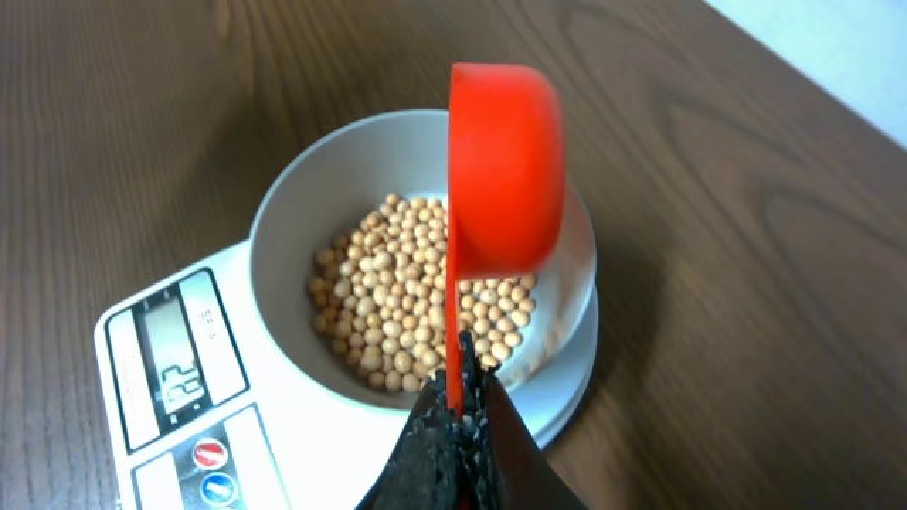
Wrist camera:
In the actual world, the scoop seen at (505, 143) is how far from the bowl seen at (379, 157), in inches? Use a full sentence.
A string stretched from the scoop seen at (505, 143) to the bowl seen at (379, 157) would measure 4 inches.

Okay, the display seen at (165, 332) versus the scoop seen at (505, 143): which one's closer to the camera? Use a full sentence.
For the display seen at (165, 332) versus the scoop seen at (505, 143), closer to the camera is the scoop.

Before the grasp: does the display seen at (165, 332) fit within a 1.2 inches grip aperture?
yes

